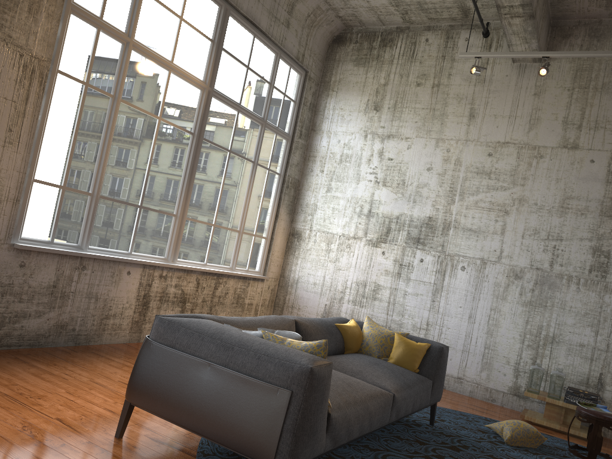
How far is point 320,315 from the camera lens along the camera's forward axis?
8.37m

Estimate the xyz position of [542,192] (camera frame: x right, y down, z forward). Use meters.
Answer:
(3.16, -0.72, 7.06)

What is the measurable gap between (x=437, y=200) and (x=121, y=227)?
439 cm

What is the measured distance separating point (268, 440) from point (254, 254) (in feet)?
18.0

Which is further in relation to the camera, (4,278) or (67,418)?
(4,278)

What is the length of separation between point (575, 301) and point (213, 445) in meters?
5.17

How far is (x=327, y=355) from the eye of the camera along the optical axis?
4786mm

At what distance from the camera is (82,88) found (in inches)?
203

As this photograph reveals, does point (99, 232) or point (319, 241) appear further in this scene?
point (319, 241)

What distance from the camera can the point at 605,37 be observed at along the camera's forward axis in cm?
693

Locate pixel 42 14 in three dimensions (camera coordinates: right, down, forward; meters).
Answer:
(-2.30, -2.02, 4.62)

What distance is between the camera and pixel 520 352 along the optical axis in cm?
695

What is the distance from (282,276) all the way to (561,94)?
4878mm

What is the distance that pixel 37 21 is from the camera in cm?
459

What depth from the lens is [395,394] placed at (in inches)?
160

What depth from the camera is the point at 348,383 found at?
3.77 metres

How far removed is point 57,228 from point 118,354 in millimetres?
1430

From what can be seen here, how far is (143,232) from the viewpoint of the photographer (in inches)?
242

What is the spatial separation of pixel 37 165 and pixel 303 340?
293 centimetres

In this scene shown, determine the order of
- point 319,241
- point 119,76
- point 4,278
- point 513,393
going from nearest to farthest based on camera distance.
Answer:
point 4,278 → point 119,76 → point 513,393 → point 319,241

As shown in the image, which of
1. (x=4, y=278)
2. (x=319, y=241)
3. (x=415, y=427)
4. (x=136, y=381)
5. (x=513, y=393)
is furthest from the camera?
(x=319, y=241)

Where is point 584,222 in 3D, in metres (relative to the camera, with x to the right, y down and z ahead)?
(3.56, -0.31, 6.79)
